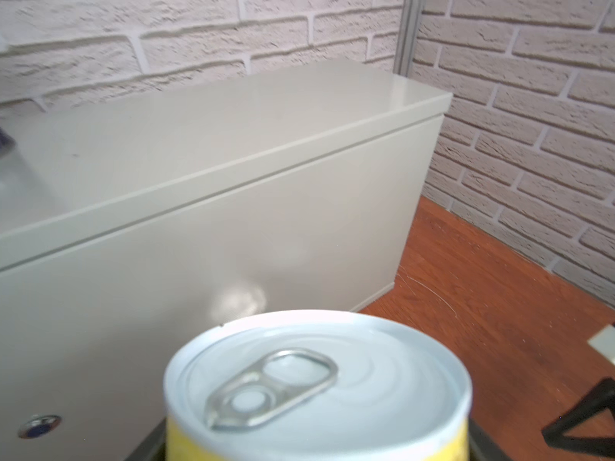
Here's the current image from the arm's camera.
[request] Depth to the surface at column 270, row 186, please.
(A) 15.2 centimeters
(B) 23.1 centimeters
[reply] (B)
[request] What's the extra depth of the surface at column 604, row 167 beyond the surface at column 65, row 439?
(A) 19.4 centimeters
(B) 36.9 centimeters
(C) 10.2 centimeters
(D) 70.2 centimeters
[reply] (A)
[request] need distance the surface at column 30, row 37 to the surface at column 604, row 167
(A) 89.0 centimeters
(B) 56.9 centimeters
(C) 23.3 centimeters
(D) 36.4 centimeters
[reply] (A)
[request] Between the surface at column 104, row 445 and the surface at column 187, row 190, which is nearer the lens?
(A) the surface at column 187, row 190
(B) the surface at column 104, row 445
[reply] (A)
